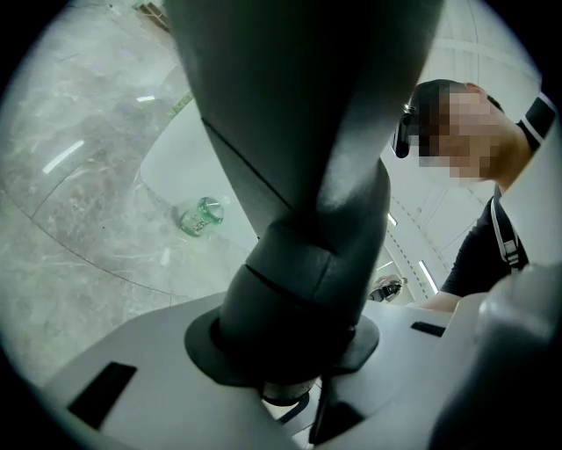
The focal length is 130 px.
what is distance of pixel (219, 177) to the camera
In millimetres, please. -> 383
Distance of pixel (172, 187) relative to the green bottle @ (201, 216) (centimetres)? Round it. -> 15
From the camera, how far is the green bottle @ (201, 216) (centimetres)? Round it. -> 38
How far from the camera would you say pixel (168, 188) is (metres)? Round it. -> 0.36
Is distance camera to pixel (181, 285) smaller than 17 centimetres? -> No.
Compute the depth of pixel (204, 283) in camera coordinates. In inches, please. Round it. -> 16
